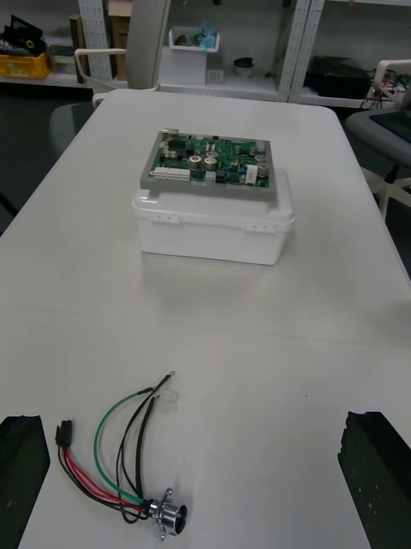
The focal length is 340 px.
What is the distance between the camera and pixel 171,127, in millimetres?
Around 936 mm.
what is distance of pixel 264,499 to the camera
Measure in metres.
Its depth is about 0.346 m.
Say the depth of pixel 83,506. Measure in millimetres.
I'd say 334 mm.
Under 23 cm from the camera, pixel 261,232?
no
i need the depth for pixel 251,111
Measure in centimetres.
Roughly 105.7 cm from the viewpoint.
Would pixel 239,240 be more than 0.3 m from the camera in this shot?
yes
